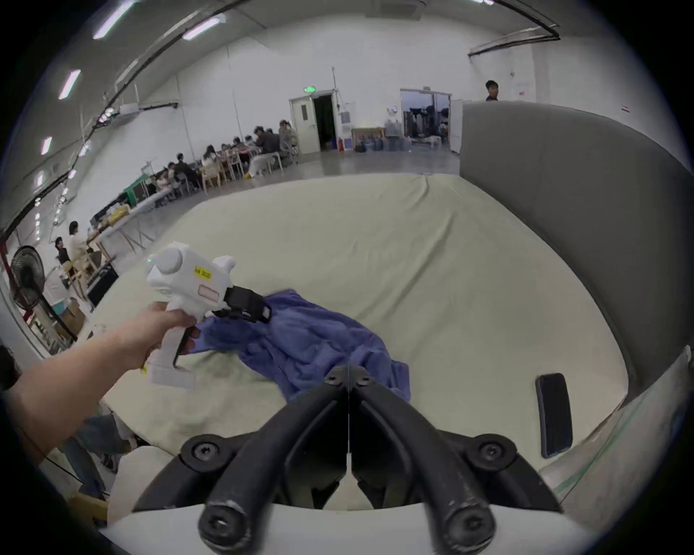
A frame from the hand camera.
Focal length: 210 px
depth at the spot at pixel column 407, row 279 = 17.7 in.
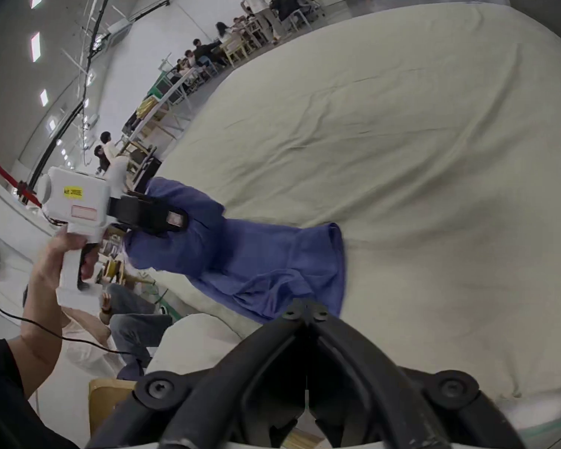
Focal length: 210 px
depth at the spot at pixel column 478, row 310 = 5.7 in.
